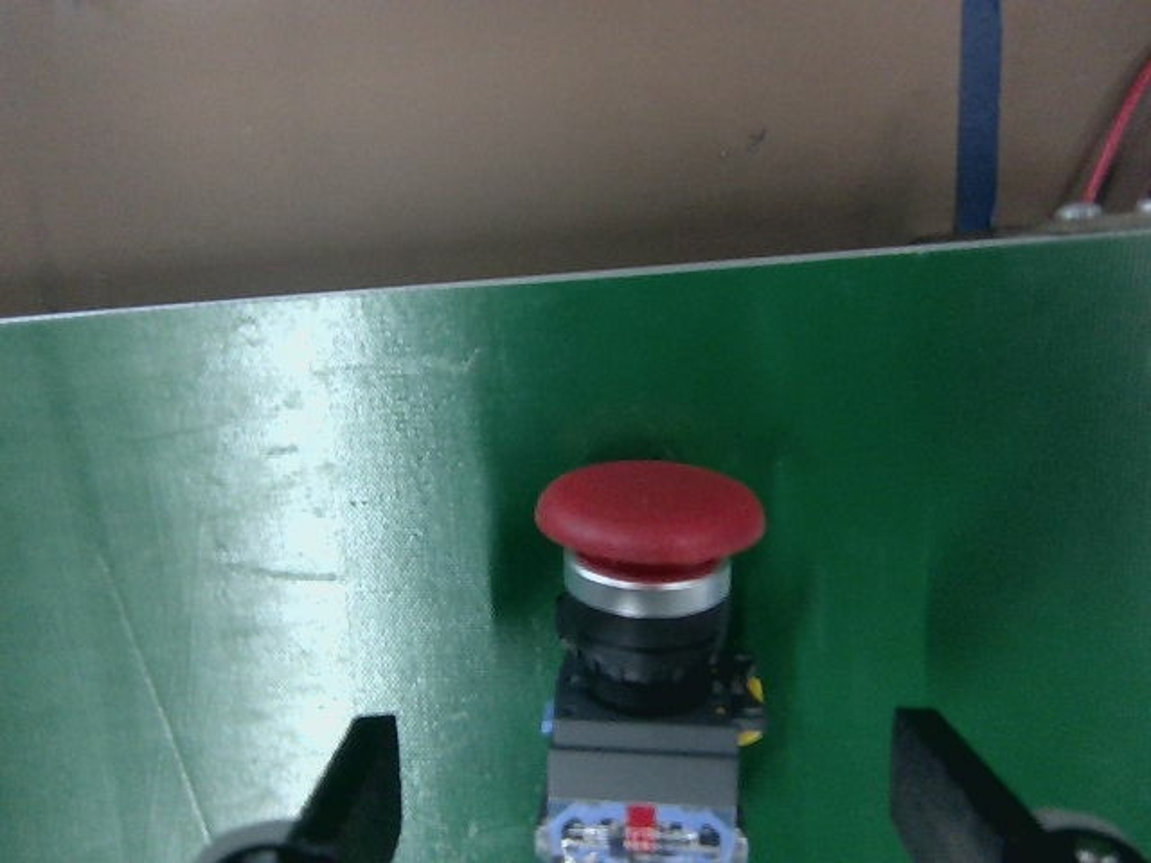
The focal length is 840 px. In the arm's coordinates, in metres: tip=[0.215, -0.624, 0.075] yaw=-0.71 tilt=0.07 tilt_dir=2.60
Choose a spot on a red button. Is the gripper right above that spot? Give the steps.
Red button: at (637, 516)
Where the gripper would land: (640, 732)
Error right in the picture ≈ 0.000 m
Error up in the picture ≈ 0.044 m
Picture right, in the arm's axes = (cos(yaw), sin(yaw)) = (cos(-0.71), sin(-0.71)) = (0.758, -0.652)
Picture up, in the arm's axes = (-sin(yaw), cos(yaw)) = (0.652, 0.758)
Move = error right * picture right + error up * picture up = 0.000 * (0.758, -0.652) + 0.044 * (0.652, 0.758) = (0.029, 0.033) m
Target = tip + move = (0.215, -0.624) + (0.029, 0.033) = (0.244, -0.591) m
Distance to move = sqrt(0.029^2 + 0.033^2) = 0.044 m
Lined up (within 0.02 m)? 0.044 >= 0.02, so no
